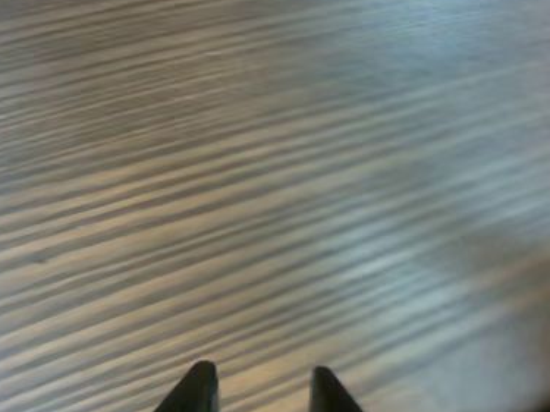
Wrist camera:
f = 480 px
**Question:** Can you tell how far the point at column 141, row 311 is from the camera? Answer in a sentence.
**Answer:** The point at column 141, row 311 sits about 16.5 centimetres away.

**Question:** Out of the point at column 289, row 79 and the point at column 547, row 76, which is closer in? Answer in a sentence.
**Answer:** The point at column 289, row 79 is closer to the camera.

**Question:** Tell which is farther away: the point at column 121, row 57 or the point at column 480, row 150. Tell me briefly.
**Answer:** Looks like the point at column 480, row 150.

**Question:** At what distance from the camera does the point at column 363, row 134 appear? Answer in a sentence.
**Answer:** It's about 17.7 centimetres away.

**Question:** Quick one: depth of the point at column 308, row 170? Tell me briefly.
**Answer:** Around 17.3 centimetres.

